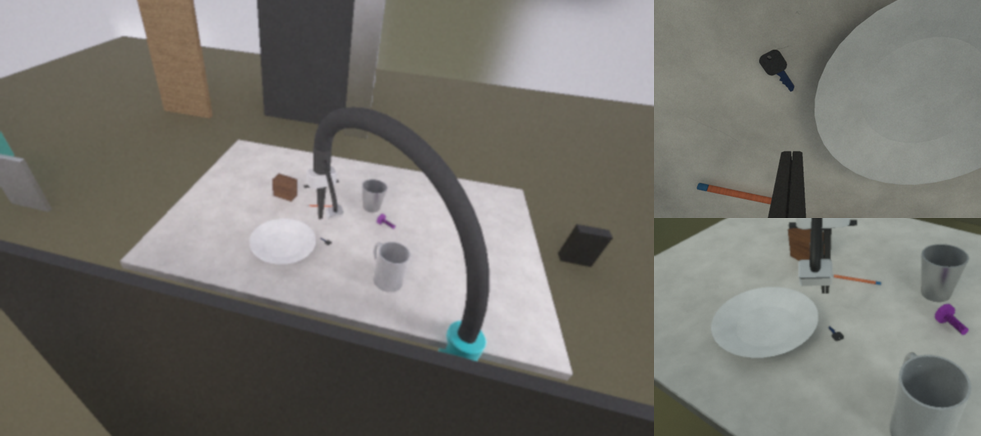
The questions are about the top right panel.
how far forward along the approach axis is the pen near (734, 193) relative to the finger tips Something like 7.8cm.
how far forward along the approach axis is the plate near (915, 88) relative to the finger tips It's 8.0cm.
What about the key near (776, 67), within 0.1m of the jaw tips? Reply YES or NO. YES
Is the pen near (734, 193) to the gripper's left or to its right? For the pen near (734, 193), it's left.
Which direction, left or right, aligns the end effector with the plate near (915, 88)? Right for the plate near (915, 88).
